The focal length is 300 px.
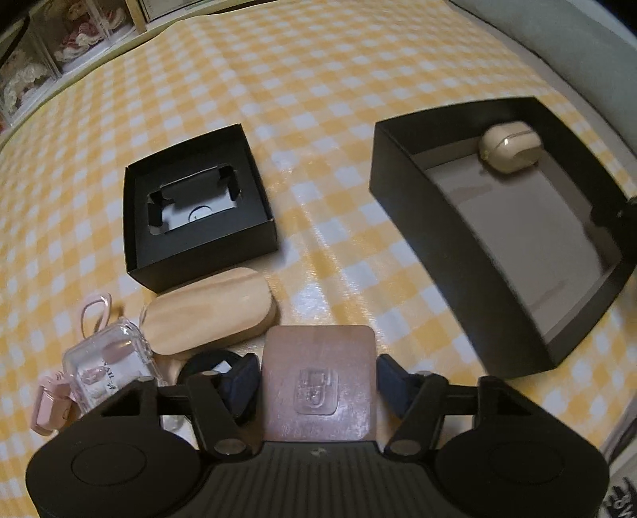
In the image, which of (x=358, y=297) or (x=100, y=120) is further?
(x=100, y=120)

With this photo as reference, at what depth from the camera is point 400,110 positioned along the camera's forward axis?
0.25 m

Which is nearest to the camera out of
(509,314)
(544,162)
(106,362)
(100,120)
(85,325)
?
(509,314)

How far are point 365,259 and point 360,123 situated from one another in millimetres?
141

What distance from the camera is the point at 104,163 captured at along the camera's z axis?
22.9 centimetres

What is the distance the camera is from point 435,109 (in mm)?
167

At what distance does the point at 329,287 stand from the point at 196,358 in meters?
0.10

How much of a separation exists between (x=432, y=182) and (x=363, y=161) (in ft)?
0.34

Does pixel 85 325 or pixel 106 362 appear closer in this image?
pixel 106 362

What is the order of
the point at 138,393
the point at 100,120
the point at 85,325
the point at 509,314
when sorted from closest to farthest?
the point at 138,393
the point at 509,314
the point at 85,325
the point at 100,120

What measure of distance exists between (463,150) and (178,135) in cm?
26.9

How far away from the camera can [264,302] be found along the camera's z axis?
0.17 metres

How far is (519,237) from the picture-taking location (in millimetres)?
208

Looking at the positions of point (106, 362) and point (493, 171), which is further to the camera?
point (493, 171)

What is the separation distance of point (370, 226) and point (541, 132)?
210 mm

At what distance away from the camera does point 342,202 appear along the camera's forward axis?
0.22 m

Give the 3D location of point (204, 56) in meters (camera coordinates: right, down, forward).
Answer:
(-0.145, -0.299, 0.270)

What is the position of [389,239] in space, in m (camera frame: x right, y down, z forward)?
(0.052, -0.038, 0.211)

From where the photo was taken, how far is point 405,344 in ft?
0.61

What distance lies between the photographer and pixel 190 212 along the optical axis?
21.0 centimetres

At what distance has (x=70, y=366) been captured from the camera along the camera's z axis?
0.15 m

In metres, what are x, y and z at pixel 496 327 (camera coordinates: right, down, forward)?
(0.100, 0.020, 0.145)

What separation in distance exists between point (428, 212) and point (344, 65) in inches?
9.62
